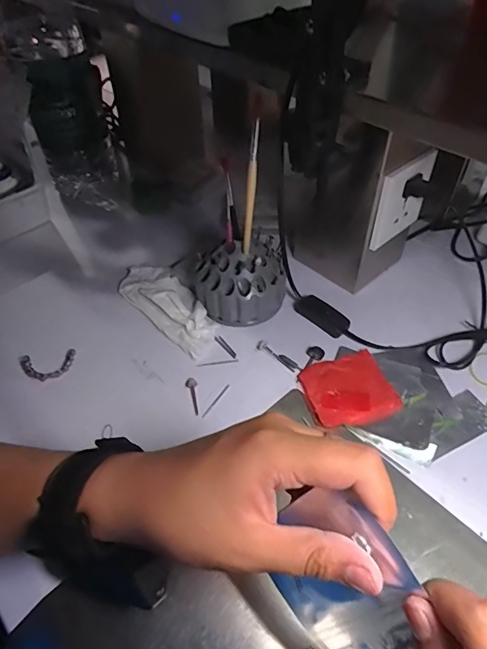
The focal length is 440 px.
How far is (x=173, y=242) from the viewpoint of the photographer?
0.629 metres

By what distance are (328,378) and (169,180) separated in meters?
0.393

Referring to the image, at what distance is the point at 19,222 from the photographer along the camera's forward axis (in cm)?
60.0

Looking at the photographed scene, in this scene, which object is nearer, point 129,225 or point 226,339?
point 226,339

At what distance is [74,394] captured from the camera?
437 mm

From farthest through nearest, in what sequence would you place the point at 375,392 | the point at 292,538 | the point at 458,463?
the point at 375,392 → the point at 458,463 → the point at 292,538

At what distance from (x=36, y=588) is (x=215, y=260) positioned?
1.063ft

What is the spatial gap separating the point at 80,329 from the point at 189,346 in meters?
0.126

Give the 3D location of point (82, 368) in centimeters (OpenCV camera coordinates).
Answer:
(-16.8, 4.6, 45.8)

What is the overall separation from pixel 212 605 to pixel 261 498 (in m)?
0.151

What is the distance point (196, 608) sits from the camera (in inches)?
12.10

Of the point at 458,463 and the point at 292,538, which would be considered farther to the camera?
the point at 458,463

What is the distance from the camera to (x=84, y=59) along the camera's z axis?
56.2 centimetres

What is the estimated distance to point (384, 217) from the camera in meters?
0.456

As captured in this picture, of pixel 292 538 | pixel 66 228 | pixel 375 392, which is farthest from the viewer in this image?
pixel 66 228

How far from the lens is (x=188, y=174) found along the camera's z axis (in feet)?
2.198

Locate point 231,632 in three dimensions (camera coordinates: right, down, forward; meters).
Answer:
(-0.008, 0.210, 0.298)

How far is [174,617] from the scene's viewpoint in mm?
304

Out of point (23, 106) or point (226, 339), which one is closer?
point (226, 339)

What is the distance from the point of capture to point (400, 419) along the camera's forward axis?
0.403 metres

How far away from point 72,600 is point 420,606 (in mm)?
248

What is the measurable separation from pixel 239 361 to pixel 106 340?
0.149 metres

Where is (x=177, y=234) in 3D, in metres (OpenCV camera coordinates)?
(-0.096, -0.131, 0.638)
